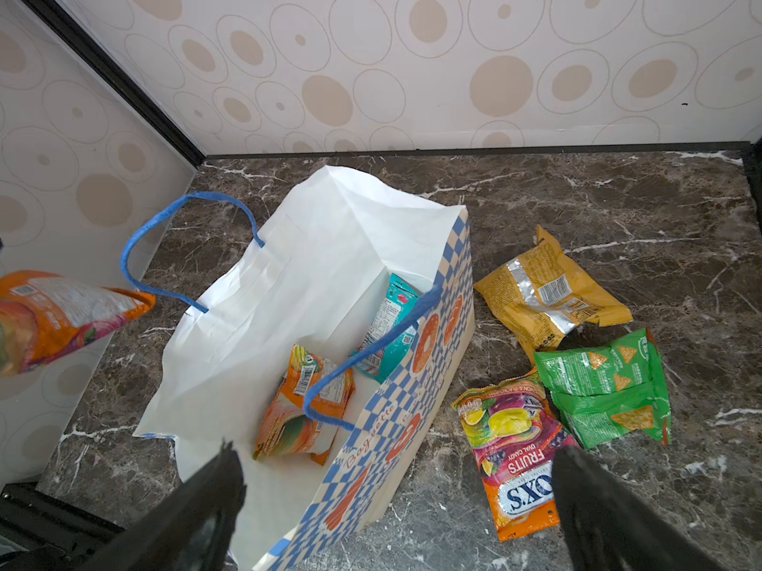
Which is nearer to bumping into the top border of the picture: the yellow packet at pixel [540, 294] or the green packet at pixel [604, 383]?
A) the yellow packet
B) the green packet

A)

A puck slides from the yellow packet at pixel [540, 294] horizontally toward the left border of the image. Will it go over the image's central vertical line?
A) yes
B) no

A)

If the orange packet at pixel [23, 316] slid into the yellow packet at pixel [540, 294], which way would the yellow packet at pixel [540, 294] get knocked from the camera's view, left or right?
A) left
B) right

B)

Would you agree or disagree with calling it a mistake to say the green packet at pixel [604, 383] is right of the gripper from the camera's view?
A) agree
B) disagree

B)

